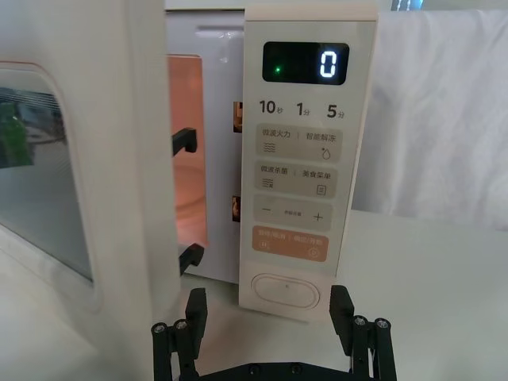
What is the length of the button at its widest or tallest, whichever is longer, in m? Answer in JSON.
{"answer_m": 0.057}
